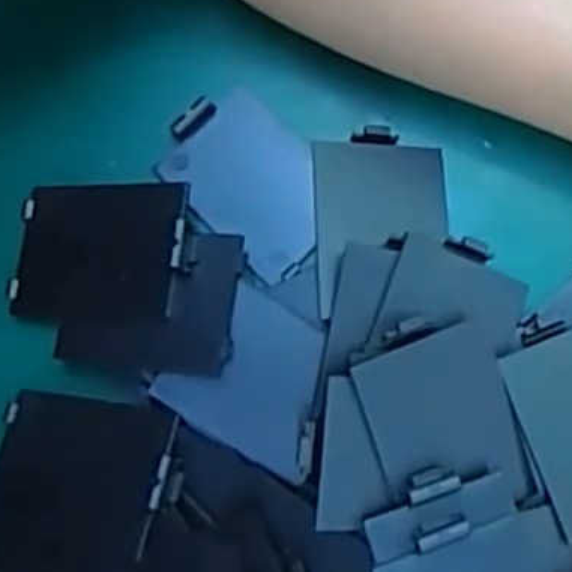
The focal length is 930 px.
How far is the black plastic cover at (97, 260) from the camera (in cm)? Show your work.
Endpoints: (19, 252), (184, 251)
Real size ≈ 5.4 cm
Size in the image = √((184 - 19)² + (252 - 251)²) = 165 px
Distance = focal length × real size / size in the image = 930 × 5.4 / 165 = 30.4 cm
